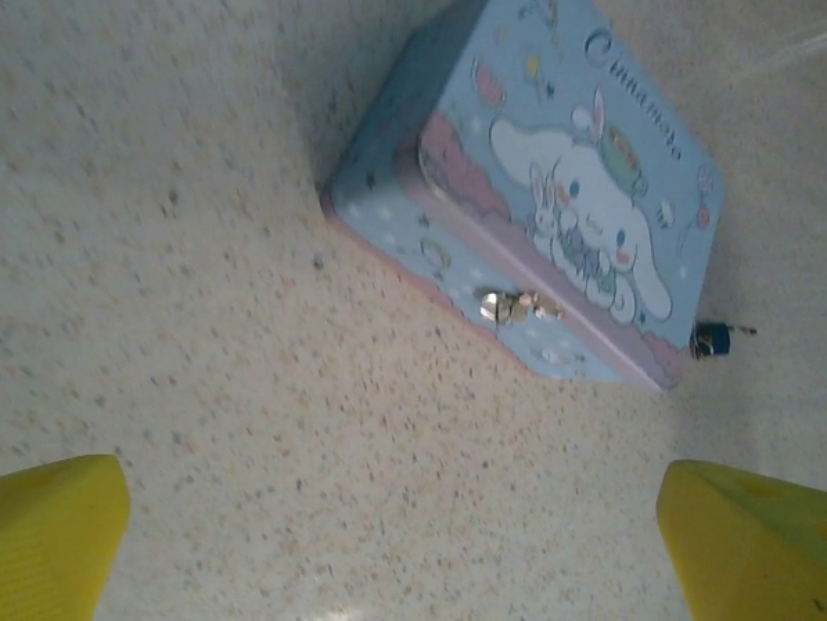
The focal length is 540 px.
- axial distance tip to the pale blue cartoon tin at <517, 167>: 13.2 cm
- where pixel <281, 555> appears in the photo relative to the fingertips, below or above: Below
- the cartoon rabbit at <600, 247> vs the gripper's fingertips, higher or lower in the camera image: Higher
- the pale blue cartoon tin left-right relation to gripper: Right
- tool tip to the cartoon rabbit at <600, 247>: 16.7 cm
